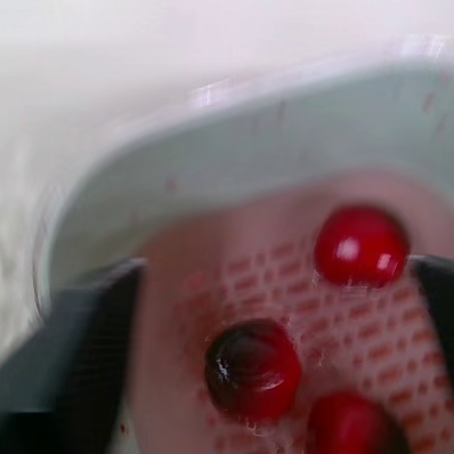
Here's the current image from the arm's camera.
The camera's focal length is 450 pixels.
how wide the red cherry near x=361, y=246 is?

1.3 in

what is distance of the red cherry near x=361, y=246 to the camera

5.9 in

